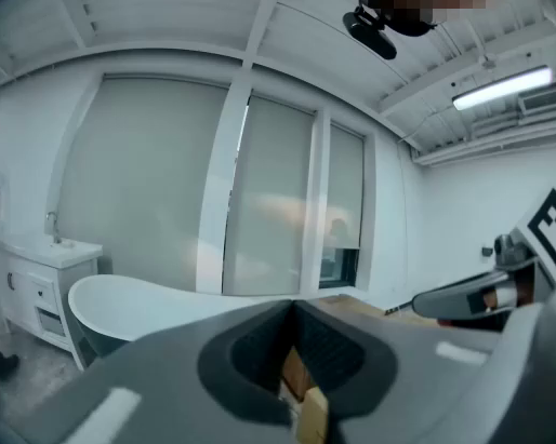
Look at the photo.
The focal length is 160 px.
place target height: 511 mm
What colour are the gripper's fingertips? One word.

Black

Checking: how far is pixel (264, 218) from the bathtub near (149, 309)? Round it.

4 feet

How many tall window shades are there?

Three shades

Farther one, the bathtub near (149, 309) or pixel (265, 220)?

Pixel (265, 220)

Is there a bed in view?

No, there is no bed in view.

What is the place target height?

The place target height is 511 mm.

